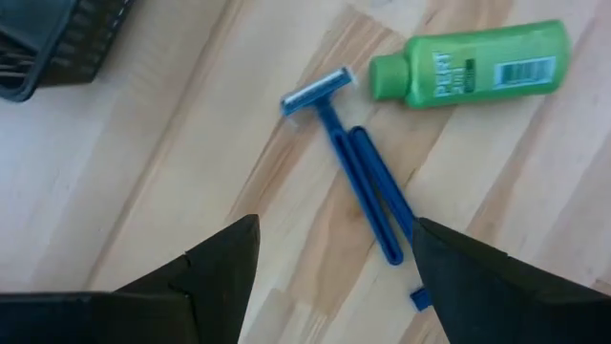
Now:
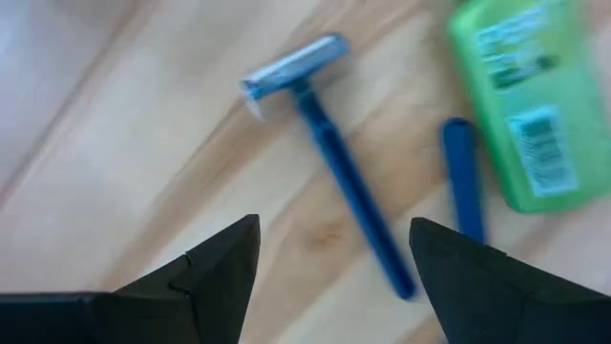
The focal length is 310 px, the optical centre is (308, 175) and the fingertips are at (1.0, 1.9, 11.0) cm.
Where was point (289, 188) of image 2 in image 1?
[327, 178]
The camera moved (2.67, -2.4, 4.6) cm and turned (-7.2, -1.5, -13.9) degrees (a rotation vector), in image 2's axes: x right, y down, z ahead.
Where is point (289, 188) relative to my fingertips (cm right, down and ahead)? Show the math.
In image 1: (327, 178)
Lens distortion: small
Without the rotation = (327, 178) rotated by (7.2, 1.5, 13.9) degrees = (339, 145)
Parallax in x = 339 − 289 = 50 px
Pixels from centre = 339 − 308 = 31 px
Depth = (focal length × move right − pixels from centre × move ahead) / parallax = (310 × 2.67 − 31 × 4.6) / 50 = (827.7 − 142.6) / 50 = 685.1 / 50 = 13.7 cm
Right of the camera = (x − centre x) × depth / focal length = (289 − 308) × 13.7 / 310 = -0.8 cm
Down from the camera = (y − centre y) × depth / focal length = (188 − 175) × 13.7 / 310 = 0.6 cm
Offset = (right, down, depth) − fingertips = (-0.8, 0.6, 13.7) − (1.0, 1.9, 11.0) = (-1.8, -1.3, 2.7) cm
If I closed now, would that point be between the fingertips? no
